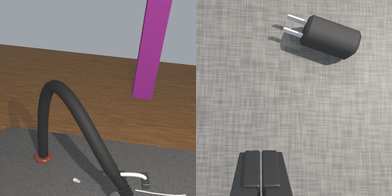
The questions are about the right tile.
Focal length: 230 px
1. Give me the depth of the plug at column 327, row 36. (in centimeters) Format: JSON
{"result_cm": 19.4}
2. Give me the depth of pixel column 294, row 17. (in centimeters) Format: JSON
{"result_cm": 20.1}
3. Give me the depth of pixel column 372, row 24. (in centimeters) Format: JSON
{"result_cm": 23.5}
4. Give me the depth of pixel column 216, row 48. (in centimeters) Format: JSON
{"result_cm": 20.1}
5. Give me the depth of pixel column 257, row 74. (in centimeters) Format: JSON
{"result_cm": 20.6}
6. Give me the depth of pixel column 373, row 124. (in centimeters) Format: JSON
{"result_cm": 22.2}
